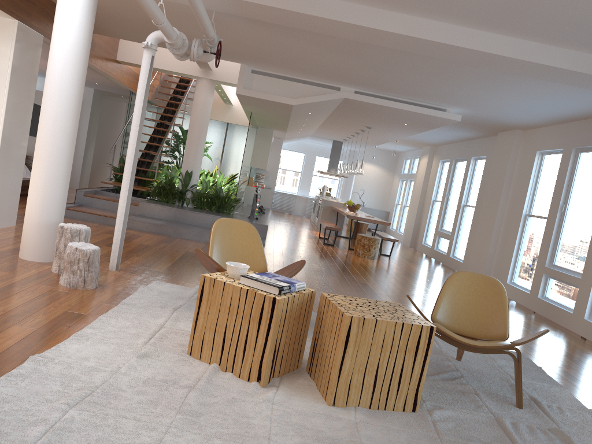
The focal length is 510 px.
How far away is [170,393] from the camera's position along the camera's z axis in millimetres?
2583

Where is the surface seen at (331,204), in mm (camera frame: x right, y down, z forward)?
(895, -444, 12899)

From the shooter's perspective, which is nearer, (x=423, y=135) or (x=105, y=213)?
(x=105, y=213)

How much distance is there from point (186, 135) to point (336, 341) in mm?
9808

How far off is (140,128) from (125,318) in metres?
2.04

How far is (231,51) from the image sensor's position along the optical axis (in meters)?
6.91

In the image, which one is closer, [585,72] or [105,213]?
[585,72]

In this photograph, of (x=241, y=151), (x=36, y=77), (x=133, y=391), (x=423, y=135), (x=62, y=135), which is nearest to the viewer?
(x=133, y=391)

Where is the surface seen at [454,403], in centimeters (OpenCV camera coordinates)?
(99, 113, 320)

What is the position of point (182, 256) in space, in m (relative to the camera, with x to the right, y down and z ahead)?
(-1.39, 0.42, 6.28)

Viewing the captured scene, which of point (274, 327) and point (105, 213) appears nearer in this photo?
point (274, 327)

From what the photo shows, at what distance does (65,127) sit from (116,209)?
3.71 m

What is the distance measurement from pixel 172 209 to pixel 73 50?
12.9ft

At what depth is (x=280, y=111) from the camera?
8.69 meters

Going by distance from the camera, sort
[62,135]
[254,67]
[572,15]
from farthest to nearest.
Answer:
[254,67], [62,135], [572,15]

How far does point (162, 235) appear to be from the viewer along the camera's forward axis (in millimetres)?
7642

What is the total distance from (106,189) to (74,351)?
6855mm

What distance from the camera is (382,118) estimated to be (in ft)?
29.7

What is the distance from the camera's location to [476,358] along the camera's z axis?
429cm

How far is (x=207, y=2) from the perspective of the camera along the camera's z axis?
473 centimetres

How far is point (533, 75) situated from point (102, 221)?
598cm

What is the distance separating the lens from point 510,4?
3915 mm

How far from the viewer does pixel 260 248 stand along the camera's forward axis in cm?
451
